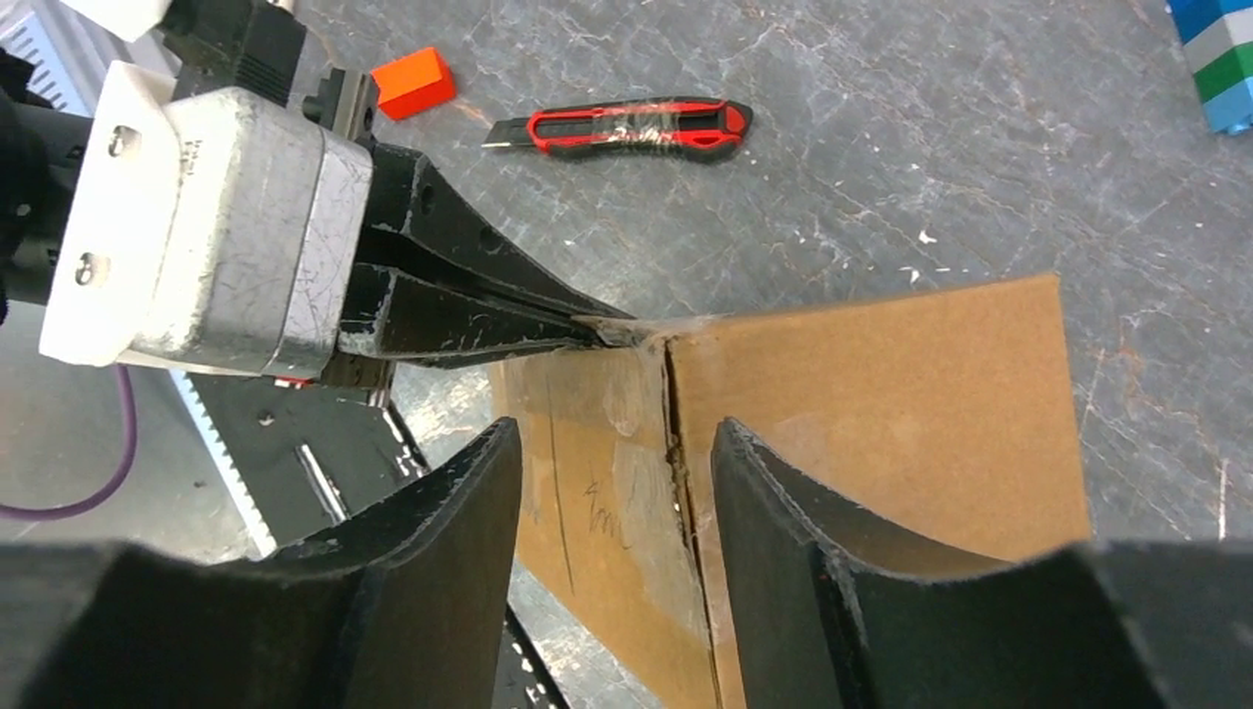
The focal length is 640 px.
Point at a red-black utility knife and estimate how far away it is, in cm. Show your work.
Position in the image: (689, 126)
Edges: (491, 129), (746, 129)
Size in the image = 746 - 491 = 255 px
True size ~ 17.2 cm
Distance from the camera = focal length * true size / size in the image = 640 * 17.2 / 255 = 43.2 cm
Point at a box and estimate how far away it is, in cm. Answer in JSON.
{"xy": [902, 392], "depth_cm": 18.9}
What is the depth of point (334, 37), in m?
0.466
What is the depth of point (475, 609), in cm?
9.9
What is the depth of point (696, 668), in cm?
17.4
